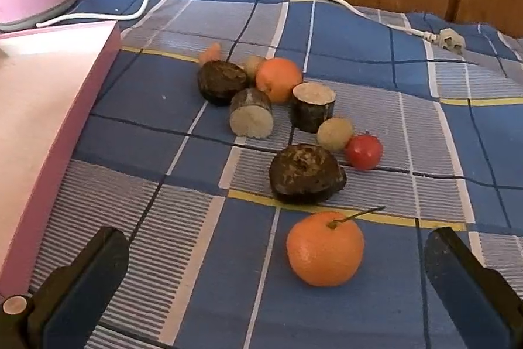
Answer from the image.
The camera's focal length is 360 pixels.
Looking at the small tan fruit located at (334,132) and the stemmed orange, what sits nearer the lens is the stemmed orange.
The breadth of the red tomato is about 2.5 cm.
The depth of the red tomato is 23.7 cm.
The range from the camera to the dark brown fruit located at (308,173) is 21.0 cm.
